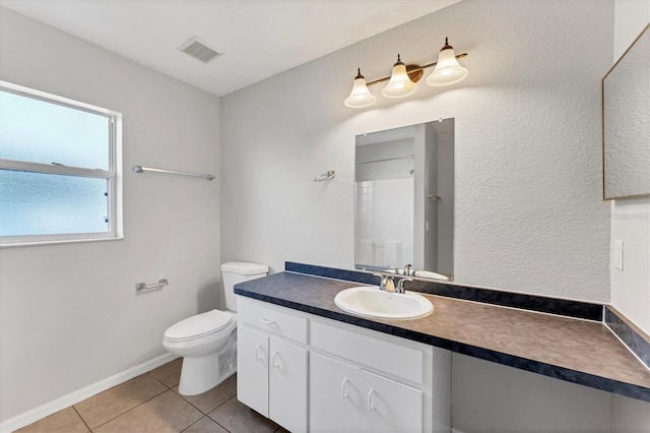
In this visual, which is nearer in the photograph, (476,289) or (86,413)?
(476,289)

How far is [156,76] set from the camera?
7.12 ft

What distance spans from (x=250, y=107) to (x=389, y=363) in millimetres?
2290

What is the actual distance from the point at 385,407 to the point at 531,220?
3.58 ft

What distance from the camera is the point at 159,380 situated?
2.01m

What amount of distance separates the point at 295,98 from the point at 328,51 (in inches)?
16.4

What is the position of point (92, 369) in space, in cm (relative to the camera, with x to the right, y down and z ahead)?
(-165, 108, 183)

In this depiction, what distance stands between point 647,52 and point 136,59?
2.84 metres

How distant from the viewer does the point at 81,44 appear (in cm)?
177

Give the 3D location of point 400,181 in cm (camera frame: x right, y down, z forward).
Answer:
(47, -22, 161)

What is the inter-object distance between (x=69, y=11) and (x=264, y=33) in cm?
112

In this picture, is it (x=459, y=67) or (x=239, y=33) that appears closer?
(x=459, y=67)

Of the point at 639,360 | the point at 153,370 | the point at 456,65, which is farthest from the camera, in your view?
the point at 153,370

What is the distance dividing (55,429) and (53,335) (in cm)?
53

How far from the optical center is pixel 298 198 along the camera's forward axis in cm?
206

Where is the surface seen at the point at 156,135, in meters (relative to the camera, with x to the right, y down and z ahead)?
(-1.41, -0.68, 2.18)

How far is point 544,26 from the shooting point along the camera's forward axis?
47.5 inches

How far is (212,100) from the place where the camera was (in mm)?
2584

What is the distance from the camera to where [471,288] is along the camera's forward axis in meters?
1.38

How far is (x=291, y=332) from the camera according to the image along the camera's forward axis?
1392mm

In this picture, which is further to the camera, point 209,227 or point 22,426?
point 209,227

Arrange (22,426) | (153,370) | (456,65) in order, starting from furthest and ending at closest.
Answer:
1. (153,370)
2. (22,426)
3. (456,65)

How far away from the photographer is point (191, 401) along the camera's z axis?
1760 millimetres
